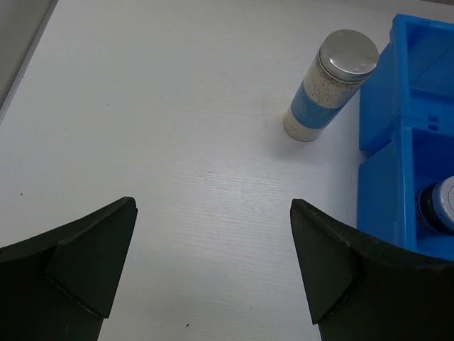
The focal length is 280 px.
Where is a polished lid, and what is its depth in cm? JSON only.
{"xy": [349, 55], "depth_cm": 27.3}
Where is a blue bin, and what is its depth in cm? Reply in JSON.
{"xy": [426, 99], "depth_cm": 43.9}
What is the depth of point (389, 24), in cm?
49.3
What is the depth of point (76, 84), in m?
0.42
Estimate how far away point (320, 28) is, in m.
0.48
